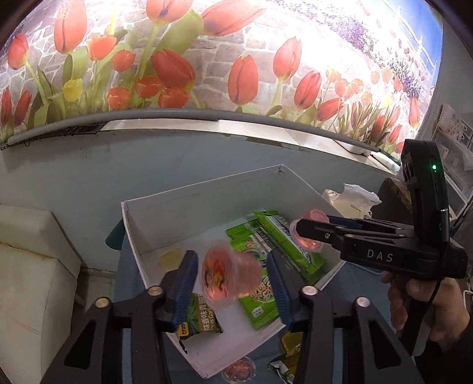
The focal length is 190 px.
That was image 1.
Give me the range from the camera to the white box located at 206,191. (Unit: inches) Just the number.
10.6
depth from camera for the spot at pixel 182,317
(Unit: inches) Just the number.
2.6
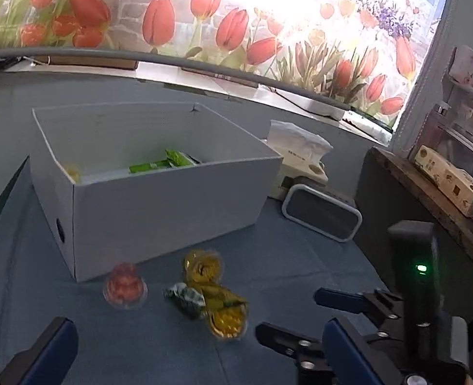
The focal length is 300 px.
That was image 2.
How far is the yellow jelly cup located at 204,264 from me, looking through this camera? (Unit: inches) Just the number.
12.4
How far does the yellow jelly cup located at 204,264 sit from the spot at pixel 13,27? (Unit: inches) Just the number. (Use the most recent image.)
20.4
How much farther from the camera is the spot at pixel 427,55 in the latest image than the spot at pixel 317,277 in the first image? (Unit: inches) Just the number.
17.0
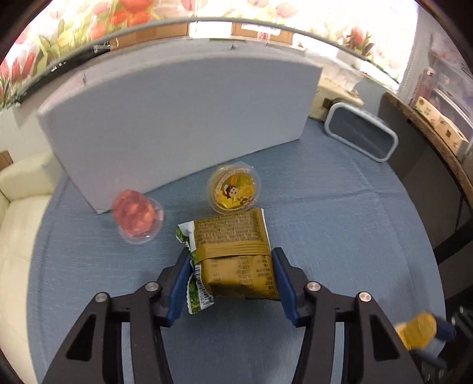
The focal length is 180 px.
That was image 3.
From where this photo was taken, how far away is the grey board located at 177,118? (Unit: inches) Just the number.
5.1
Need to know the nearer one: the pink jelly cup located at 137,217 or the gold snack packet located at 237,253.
gold snack packet
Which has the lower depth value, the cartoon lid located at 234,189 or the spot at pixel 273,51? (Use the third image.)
cartoon lid located at 234,189
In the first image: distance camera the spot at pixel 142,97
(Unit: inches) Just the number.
10.8
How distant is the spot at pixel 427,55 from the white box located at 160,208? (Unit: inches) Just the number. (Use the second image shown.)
35.6
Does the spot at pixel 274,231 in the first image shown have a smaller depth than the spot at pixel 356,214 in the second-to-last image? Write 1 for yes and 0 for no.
1
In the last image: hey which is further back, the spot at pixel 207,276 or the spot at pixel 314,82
spot at pixel 314,82
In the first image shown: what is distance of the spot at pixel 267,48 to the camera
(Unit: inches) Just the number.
10.5
